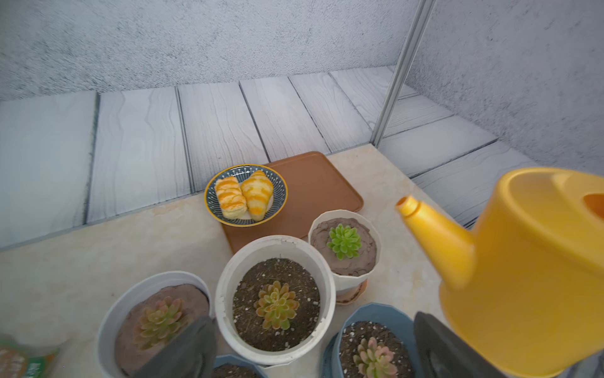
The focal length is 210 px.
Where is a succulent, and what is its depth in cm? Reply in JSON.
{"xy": [276, 306], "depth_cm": 30.4}
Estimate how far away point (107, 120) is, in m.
0.392
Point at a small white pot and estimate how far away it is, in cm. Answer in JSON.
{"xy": [350, 281], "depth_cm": 35.0}
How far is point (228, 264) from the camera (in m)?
0.315
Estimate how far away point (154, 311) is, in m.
0.288
